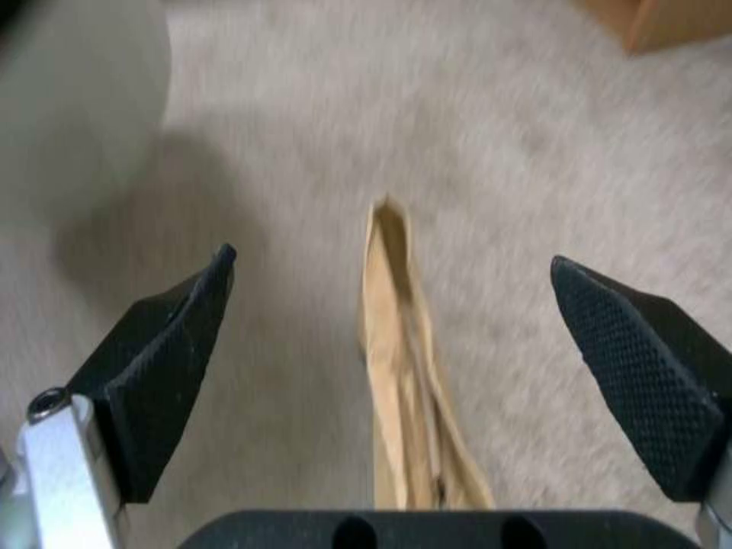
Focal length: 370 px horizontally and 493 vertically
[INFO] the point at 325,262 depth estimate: 325 millimetres
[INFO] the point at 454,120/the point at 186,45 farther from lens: the point at 186,45
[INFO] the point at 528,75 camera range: 461 millimetres
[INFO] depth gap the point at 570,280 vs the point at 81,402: 43 millimetres
